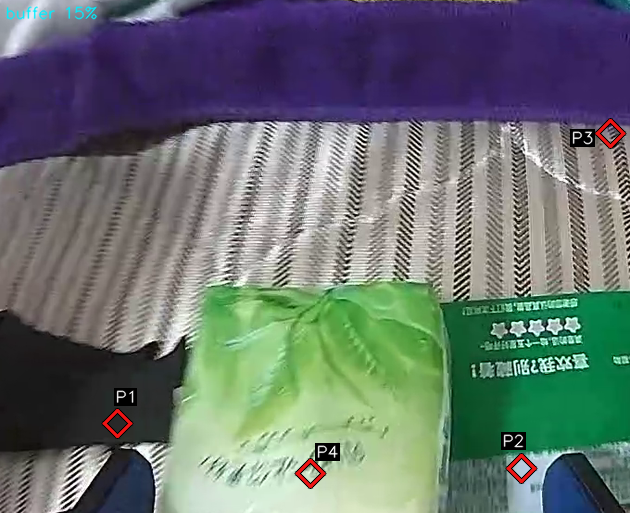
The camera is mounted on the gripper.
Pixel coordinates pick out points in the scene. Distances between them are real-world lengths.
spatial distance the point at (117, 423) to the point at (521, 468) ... 3.9 in
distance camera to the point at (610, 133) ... 6.2 in
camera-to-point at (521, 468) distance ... 4.4 in
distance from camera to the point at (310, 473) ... 3.6 in
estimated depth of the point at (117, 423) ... 5.4 in
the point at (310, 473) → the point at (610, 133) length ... 5.4 in
